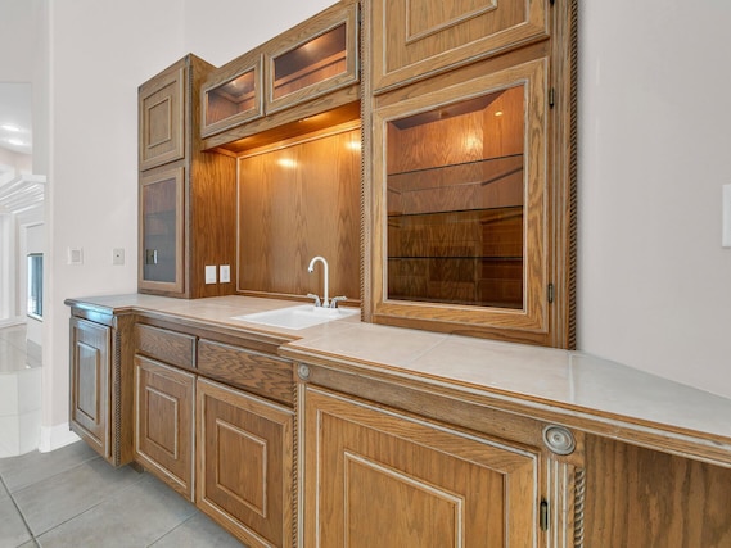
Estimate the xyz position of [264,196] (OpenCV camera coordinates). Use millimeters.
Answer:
(-650, -494, 2164)

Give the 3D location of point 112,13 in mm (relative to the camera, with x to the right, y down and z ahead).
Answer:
(-1693, -1746, 2273)

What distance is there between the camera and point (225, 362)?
4.31 feet

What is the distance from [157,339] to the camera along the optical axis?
163 centimetres

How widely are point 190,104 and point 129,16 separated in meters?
1.05

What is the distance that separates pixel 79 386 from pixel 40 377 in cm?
44

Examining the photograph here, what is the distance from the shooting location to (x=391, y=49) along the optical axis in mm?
1234

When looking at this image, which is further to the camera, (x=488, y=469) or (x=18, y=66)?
(x=18, y=66)

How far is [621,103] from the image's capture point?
826 millimetres

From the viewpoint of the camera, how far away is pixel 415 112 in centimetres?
120

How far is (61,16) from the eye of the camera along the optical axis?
2.07 m

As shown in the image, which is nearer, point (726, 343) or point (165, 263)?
point (726, 343)

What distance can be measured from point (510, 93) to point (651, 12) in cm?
35

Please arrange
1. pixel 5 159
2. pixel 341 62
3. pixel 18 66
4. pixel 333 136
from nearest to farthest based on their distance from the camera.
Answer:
pixel 341 62 < pixel 333 136 < pixel 18 66 < pixel 5 159

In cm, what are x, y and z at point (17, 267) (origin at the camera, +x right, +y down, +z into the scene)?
(-430, -8, 421)

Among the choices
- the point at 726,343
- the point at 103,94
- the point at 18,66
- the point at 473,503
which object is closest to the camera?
the point at 726,343

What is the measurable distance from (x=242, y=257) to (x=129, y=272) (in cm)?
82

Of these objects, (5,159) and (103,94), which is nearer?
(103,94)

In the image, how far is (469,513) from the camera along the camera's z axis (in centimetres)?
74

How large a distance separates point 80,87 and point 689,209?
9.98 feet

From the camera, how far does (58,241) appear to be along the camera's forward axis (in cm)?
206

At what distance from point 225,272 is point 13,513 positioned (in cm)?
148

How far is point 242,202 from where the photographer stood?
2.28 metres
